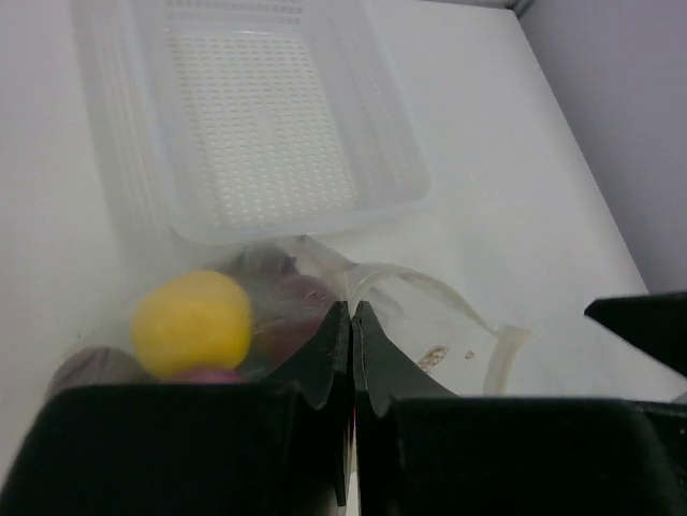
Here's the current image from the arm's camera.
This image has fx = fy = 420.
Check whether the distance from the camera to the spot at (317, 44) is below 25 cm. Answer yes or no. no
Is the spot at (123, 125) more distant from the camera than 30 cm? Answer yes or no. yes
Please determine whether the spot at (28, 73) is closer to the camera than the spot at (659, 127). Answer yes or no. yes
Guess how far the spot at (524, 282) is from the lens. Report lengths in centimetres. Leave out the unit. 56.0
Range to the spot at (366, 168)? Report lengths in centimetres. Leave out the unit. 51.6
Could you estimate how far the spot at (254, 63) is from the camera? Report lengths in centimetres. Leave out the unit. 51.7
